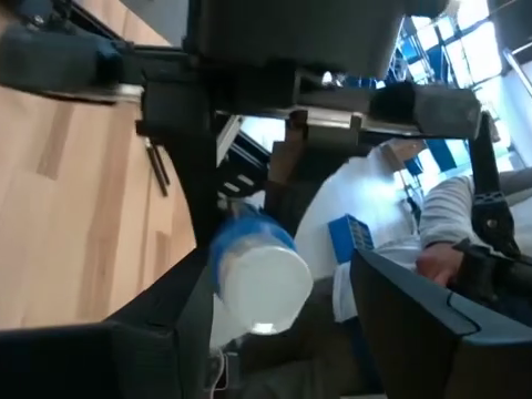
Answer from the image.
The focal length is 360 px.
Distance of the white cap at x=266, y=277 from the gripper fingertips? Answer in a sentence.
The gap between the jaw tips and the white cap at x=266, y=277 is about 1.1 inches.
